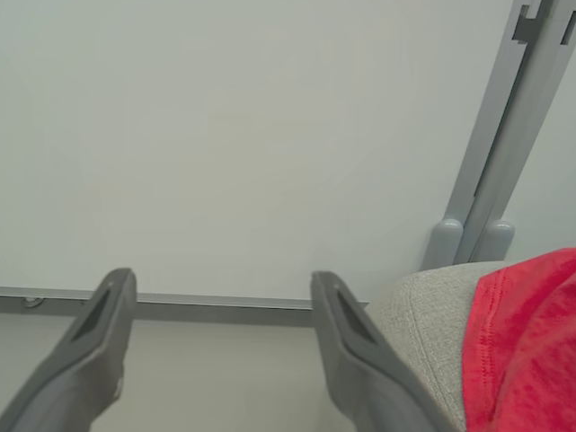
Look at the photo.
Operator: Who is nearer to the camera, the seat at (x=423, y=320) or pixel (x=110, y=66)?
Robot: the seat at (x=423, y=320)
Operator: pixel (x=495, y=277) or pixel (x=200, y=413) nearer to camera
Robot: pixel (x=495, y=277)
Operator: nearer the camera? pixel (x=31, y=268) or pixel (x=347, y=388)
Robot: pixel (x=347, y=388)
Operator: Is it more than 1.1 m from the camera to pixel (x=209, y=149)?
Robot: no
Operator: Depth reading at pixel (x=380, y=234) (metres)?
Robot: about 0.657 m
